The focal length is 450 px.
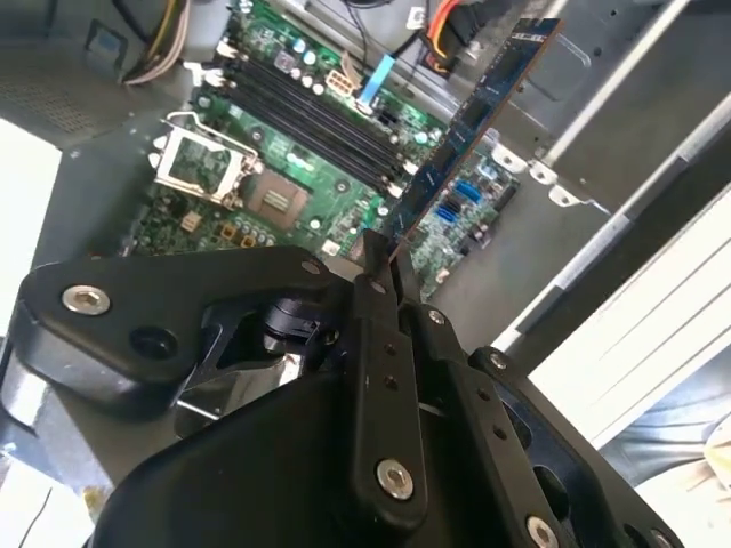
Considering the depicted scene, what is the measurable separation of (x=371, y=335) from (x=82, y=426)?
0.051 metres

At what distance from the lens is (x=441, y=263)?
1.279 feet

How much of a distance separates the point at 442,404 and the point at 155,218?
0.349 meters

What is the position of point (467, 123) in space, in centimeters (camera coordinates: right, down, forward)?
(3.3, -4.7, 14.3)

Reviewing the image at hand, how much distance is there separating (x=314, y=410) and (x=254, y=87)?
11.66 inches

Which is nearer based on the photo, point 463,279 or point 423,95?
point 423,95

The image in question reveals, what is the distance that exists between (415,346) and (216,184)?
0.295 metres

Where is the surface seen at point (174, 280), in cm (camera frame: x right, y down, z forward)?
(-3.5, 0.1, 8.4)

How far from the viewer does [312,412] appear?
0.077 m

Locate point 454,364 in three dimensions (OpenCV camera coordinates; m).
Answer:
(0.019, 0.019, 0.096)

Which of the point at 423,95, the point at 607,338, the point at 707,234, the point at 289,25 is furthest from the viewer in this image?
the point at 607,338

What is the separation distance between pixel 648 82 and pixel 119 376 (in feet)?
1.070

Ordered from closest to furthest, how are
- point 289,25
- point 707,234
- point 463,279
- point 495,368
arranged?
point 495,368
point 289,25
point 463,279
point 707,234

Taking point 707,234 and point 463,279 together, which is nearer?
point 463,279

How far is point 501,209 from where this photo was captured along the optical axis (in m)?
0.361

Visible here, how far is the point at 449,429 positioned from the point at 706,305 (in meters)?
0.476

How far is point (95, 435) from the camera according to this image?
63 mm

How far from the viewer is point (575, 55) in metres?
0.320

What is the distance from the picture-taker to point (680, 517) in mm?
972

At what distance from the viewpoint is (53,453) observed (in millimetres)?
66

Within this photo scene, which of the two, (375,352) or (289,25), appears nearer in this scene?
(375,352)

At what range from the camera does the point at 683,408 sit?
872 millimetres

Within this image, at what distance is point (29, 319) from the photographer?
0.063 metres
